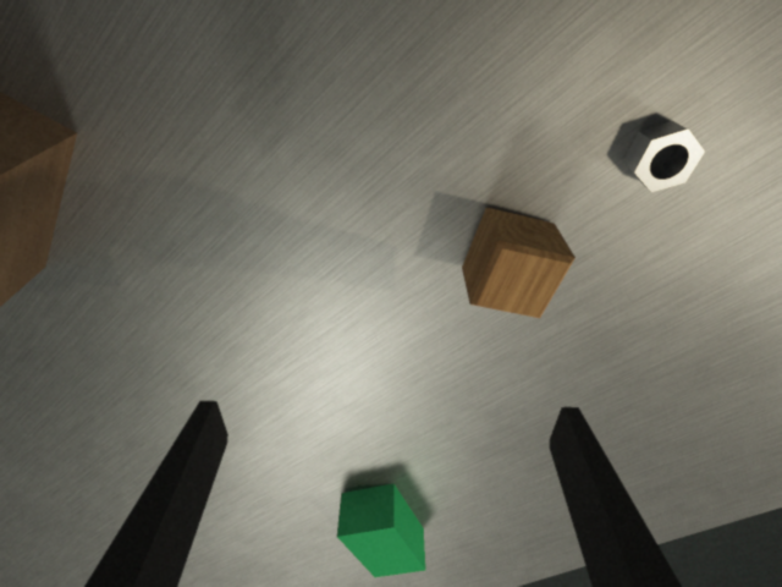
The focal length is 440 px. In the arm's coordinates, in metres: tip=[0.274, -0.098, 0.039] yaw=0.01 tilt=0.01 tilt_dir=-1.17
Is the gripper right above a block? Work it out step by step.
Block: pixel (515, 263)
Spot straight below the gripper: (390, 288)
Offset right in the image ≈ 0.035 m
Offset up in the image ≈ 0.028 m
Image right, in the arm's axes = (cos(yaw), sin(yaw)) = (cos(0.01), sin(0.01)) = (1.000, 0.010)
Image up, in the arm's axes = (-sin(yaw), cos(yaw)) = (-0.010, 1.000)
Move = offset right · image right + offset up · image up = 0.035 · (1.000, 0.010) + 0.028 · (-0.010, 1.000) = (0.035, 0.028) m
New position = tip + move = (0.274, -0.098) + (0.035, 0.028) = (0.309, -0.070) m
Distance to move = √(0.035² + 0.028²) = 0.045 m
Lined up (within 0.02 m)? 0.045 ≥ 0.02, so no
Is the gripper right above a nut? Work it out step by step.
Nut: pixel (672, 165)
Spot straight below the gripper: (390, 288)
Offset right in the image ≈ 0.083 m
Offset up in the image ≈ 0.050 m
Image right, in the arm's axes = (cos(yaw), sin(yaw)) = (cos(0.01), sin(0.01)) = (1.000, 0.010)
Image up, in the arm's axes = (-sin(yaw), cos(yaw)) = (-0.010, 1.000)
Move = offset right · image right + offset up · image up = 0.083 · (1.000, 0.010) + 0.050 · (-0.010, 1.000) = (0.083, 0.051) m
New position = tip + move = (0.274, -0.098) + (0.083, 0.051) = (0.357, -0.047) m
Distance to move = √(0.083² + 0.051²) = 0.097 m
Lined up (within 0.02 m)? 0.097 ≥ 0.02, so no
